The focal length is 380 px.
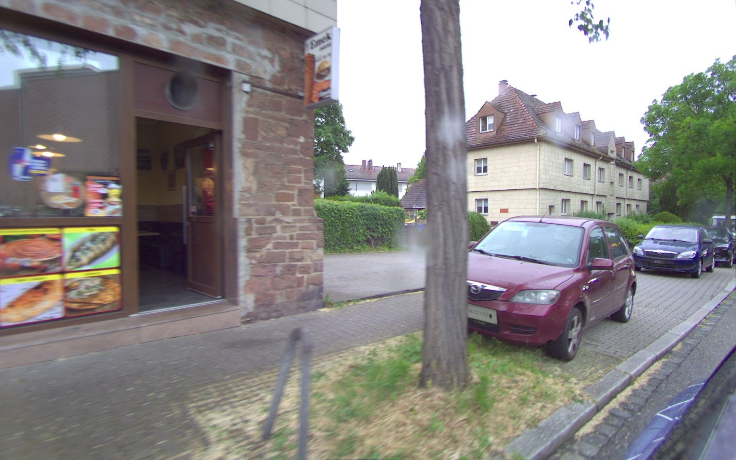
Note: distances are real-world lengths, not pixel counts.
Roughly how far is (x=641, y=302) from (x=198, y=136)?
8217 mm

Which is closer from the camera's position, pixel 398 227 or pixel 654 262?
pixel 654 262

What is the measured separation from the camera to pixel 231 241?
4822 mm

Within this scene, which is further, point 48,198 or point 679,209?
point 679,209

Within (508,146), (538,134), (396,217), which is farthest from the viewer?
(508,146)

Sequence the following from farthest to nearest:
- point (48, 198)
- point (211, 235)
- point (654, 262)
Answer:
1. point (654, 262)
2. point (211, 235)
3. point (48, 198)

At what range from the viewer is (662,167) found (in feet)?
68.1

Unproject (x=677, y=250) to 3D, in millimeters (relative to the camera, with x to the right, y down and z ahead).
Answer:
(8844, 677, 10715)

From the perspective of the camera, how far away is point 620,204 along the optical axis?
3551 cm

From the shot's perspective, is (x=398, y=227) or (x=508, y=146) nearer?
(x=398, y=227)

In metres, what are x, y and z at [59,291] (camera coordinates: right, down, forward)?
(-3.00, 0.63, 3.77)

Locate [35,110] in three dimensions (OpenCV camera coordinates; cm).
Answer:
(-698, -236, 811)

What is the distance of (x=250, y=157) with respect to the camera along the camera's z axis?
191 inches

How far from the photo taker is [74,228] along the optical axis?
386 centimetres

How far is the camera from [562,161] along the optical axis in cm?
2447

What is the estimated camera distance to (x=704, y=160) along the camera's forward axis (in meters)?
17.2

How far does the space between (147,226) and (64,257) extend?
623 centimetres

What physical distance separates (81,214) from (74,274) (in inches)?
23.2

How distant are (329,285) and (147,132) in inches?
243

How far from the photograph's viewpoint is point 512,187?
24591 mm

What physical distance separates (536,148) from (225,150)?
22144 mm

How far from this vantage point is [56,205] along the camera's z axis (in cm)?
373

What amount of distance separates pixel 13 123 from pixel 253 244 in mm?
6974
